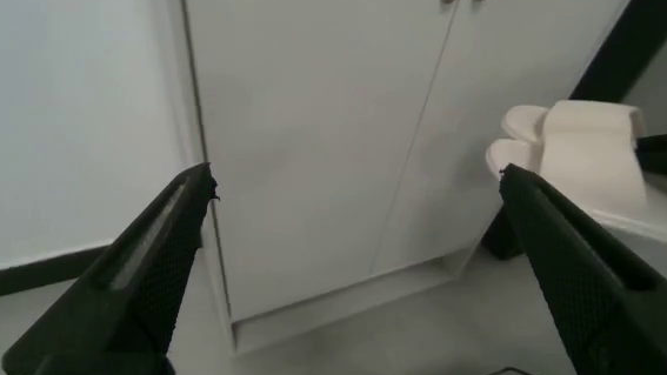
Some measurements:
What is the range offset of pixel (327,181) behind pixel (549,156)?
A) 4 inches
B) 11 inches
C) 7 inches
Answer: A
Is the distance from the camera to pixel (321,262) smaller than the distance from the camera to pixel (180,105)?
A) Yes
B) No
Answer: B
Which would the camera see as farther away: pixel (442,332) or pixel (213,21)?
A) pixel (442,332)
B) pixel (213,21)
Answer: A
